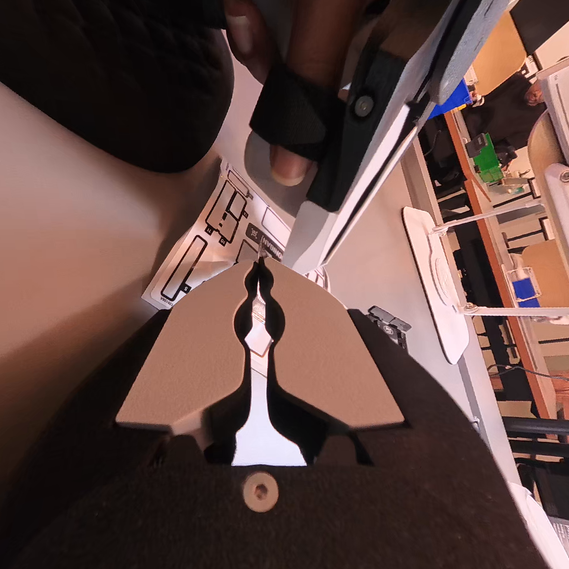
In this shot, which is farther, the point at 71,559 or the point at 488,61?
the point at 488,61

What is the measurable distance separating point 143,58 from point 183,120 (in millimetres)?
27

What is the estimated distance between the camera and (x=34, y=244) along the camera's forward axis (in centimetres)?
9.3

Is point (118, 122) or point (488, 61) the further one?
point (488, 61)

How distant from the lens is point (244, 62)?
0.396ft

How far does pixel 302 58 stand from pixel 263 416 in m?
0.151

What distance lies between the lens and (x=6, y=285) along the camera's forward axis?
85 mm

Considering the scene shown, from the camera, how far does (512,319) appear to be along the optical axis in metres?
1.452

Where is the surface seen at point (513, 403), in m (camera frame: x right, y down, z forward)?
(2.086, 1.094, 2.986)

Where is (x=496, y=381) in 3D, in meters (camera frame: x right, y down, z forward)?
(1.188, 0.549, 1.825)

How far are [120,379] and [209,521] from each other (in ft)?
0.131

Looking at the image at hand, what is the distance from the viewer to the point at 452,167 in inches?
67.38

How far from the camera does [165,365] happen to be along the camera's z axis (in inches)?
2.94

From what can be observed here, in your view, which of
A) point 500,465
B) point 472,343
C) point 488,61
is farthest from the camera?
point 488,61

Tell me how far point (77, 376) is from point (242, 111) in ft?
0.614

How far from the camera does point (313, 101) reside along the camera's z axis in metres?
0.101

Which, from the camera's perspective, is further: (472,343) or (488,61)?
(488,61)

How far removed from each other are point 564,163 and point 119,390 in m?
0.451

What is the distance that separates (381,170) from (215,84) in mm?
100

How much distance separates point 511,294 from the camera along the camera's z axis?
4.881 feet

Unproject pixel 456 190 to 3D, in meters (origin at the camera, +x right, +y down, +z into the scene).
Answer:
(0.969, -0.544, 1.810)

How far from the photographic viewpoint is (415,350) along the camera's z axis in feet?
1.104

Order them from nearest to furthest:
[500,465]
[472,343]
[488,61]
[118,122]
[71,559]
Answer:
1. [71,559]
2. [118,122]
3. [500,465]
4. [472,343]
5. [488,61]
